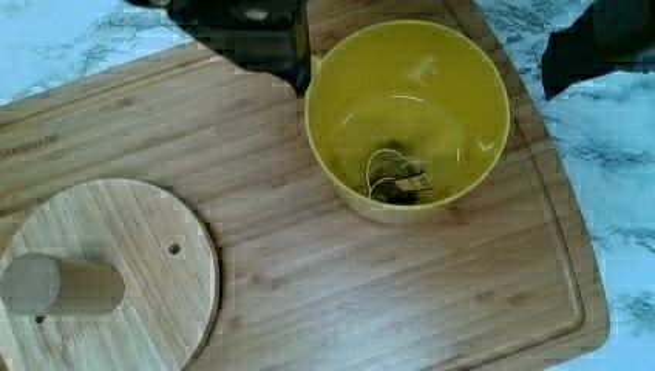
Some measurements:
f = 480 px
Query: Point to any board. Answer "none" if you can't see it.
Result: column 325, row 294
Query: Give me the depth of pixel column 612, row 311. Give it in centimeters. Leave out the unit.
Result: 31.1
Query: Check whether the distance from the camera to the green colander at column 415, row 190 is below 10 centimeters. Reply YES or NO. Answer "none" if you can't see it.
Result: none
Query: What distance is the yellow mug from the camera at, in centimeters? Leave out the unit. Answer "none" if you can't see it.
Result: 32.2
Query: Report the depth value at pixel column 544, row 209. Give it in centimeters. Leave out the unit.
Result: 31.5
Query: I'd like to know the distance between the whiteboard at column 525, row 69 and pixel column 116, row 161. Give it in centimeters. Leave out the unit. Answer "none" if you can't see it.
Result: none
